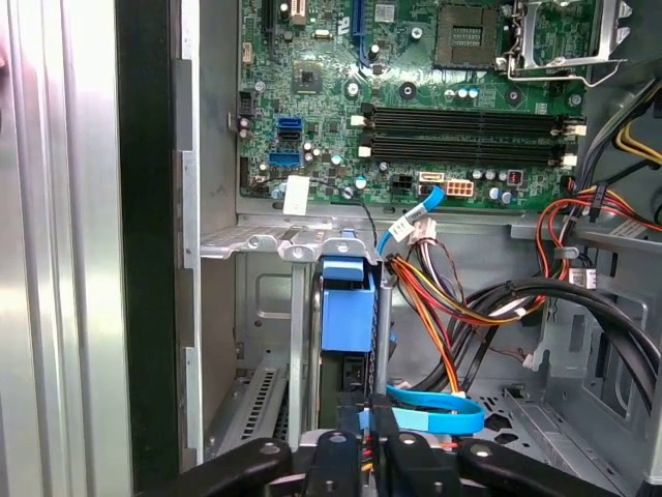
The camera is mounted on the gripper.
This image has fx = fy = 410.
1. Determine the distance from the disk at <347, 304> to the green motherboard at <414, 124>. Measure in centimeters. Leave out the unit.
17.0
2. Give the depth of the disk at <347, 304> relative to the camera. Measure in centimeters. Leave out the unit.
16.9
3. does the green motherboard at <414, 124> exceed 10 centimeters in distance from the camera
yes
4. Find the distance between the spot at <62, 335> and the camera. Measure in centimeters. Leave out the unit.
34.1
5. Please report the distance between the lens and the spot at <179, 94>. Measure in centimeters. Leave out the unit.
14.6
